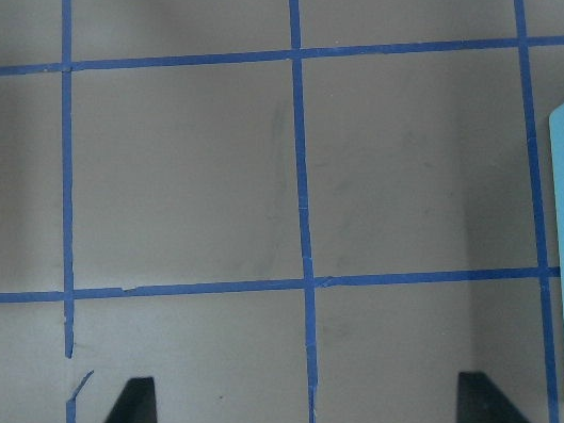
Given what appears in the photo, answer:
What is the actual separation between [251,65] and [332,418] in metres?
0.37

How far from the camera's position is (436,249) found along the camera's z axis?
1.670 feet

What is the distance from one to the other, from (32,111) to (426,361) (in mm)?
485

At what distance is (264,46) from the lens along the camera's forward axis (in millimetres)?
518

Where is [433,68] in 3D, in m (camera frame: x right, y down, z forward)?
(0.158, -0.150, 0.518)

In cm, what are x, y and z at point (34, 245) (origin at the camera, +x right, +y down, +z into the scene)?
(-25.8, 3.6, 50.8)

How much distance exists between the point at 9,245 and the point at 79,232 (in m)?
0.07

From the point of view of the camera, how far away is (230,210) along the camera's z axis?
1.673ft

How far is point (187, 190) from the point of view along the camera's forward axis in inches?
20.10

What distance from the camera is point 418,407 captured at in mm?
501

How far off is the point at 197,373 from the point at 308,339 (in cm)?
11.8

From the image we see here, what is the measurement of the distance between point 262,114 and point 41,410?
381 mm

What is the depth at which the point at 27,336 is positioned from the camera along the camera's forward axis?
1.652 ft

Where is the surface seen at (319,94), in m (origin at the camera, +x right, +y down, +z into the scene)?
(0.039, -0.123, 0.516)

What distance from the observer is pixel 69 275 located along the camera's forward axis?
0.51m

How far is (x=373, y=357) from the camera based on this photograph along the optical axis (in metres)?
0.50

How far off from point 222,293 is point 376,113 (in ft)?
0.81

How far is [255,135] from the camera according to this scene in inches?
20.22
